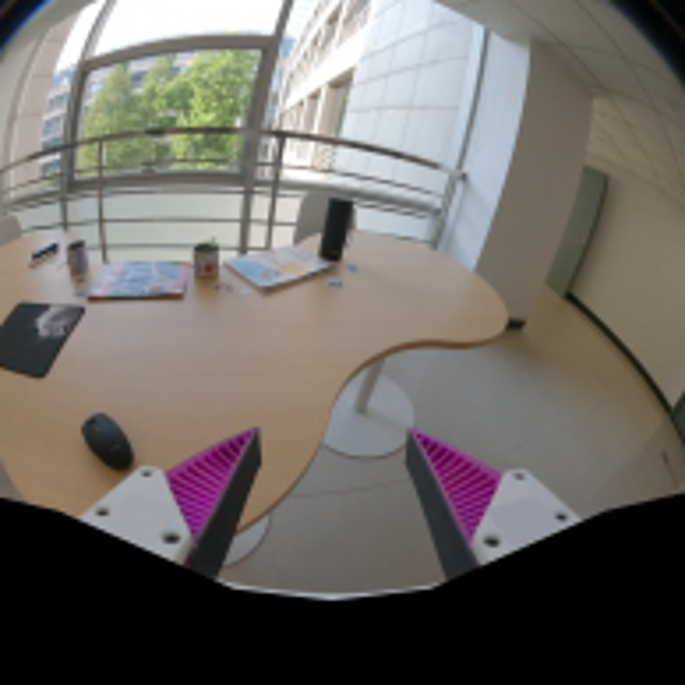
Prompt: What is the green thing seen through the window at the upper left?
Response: It is the leafy foliage of trees outside.

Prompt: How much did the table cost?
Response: The photo doesn't show what the table cost, so I can't tell.

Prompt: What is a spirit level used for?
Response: A spirit level is used to check whether a surface is perfectly horizontal or vertical.

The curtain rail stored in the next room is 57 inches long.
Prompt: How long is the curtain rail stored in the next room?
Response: The curtain rail is 57 inches long.

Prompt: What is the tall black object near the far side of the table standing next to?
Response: A flat, light-coloured booklet or magazine

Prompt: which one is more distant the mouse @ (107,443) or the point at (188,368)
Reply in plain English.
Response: Measured from the camera, the farther of the mouse @ (107,443) and the point at (188,368) is the point at (188,368).

